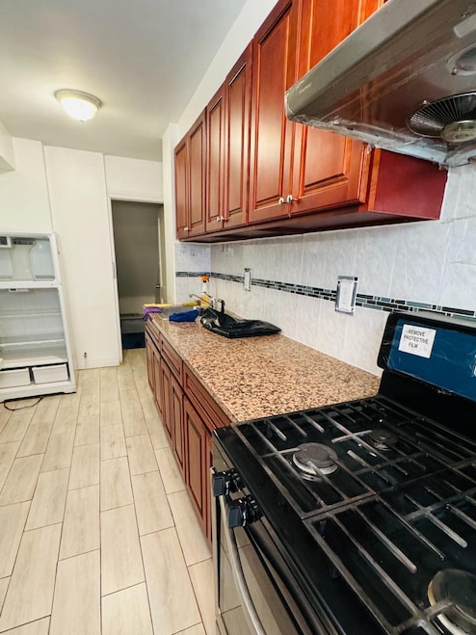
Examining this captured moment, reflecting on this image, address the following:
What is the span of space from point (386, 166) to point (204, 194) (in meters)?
1.43

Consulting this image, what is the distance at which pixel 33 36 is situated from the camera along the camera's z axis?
2.01 meters

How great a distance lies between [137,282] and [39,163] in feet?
7.05

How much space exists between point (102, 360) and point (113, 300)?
77cm

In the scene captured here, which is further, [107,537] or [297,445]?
[107,537]

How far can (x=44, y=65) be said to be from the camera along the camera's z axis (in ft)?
7.48

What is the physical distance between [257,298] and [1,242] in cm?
256

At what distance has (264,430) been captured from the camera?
2.69ft

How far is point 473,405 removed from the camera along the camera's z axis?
0.74m

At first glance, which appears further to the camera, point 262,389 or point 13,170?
point 13,170

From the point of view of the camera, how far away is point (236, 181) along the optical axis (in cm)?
165

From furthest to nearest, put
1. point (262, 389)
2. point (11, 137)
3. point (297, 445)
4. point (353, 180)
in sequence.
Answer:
point (11, 137), point (262, 389), point (353, 180), point (297, 445)

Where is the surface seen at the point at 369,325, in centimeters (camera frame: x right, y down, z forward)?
(53, 4, 128)

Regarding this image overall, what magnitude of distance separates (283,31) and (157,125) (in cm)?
213

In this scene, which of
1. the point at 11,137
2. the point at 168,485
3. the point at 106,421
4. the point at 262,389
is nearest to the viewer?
the point at 262,389

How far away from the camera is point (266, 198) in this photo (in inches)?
53.7

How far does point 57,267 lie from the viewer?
3.17 m

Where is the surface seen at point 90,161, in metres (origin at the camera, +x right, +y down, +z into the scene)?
(-1.59, -1.65, 3.78)

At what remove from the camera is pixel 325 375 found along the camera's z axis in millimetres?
1259

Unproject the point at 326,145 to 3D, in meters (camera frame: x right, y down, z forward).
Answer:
(0.27, -0.51, 1.02)

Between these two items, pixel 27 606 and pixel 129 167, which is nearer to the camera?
pixel 27 606

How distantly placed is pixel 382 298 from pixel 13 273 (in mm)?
3511

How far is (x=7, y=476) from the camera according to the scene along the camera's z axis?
77.4 inches
